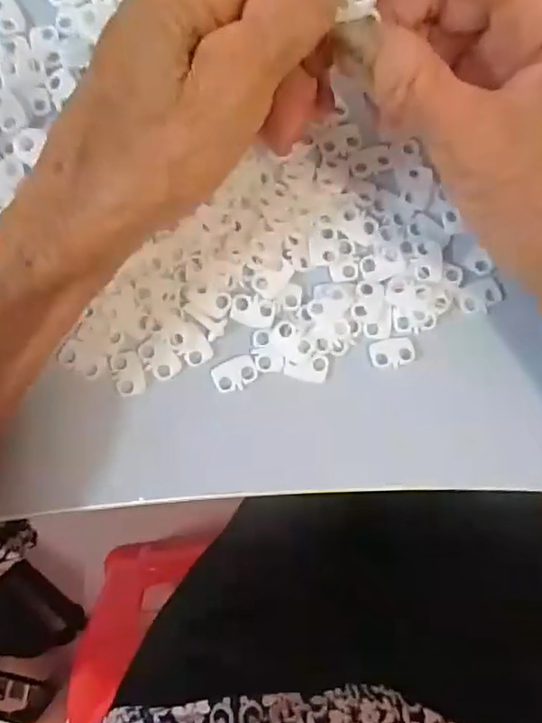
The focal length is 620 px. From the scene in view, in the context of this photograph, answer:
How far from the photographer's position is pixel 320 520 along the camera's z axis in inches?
16.63

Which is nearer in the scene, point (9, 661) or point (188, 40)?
point (188, 40)

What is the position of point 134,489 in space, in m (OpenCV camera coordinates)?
(-0.055, 0.053, 0.246)

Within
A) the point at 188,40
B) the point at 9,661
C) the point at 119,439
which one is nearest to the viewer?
the point at 188,40

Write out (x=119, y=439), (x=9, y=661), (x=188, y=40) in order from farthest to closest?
1. (x=9, y=661)
2. (x=119, y=439)
3. (x=188, y=40)

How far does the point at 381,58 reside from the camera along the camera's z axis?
0.664ft

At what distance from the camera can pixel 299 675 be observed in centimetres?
38.6

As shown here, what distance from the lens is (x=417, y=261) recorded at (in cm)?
26.7

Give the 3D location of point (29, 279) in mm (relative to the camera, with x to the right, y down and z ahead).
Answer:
(-73, -24, 188)

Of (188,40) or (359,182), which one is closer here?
(188,40)

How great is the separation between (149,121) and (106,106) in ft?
0.04

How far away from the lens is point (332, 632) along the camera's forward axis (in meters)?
0.40

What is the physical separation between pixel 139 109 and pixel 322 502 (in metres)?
0.31

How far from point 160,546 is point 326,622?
1.855 feet

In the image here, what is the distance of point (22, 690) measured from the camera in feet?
2.98

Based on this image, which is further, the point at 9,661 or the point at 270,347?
the point at 9,661

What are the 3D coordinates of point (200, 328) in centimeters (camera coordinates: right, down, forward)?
(-2.9, -1.3, 25.7)

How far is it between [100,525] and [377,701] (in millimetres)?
708

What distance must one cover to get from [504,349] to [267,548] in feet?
0.71

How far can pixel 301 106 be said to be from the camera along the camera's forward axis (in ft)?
0.74

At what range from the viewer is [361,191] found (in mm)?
269

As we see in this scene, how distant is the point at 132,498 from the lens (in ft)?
0.81

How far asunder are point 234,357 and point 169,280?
42 mm
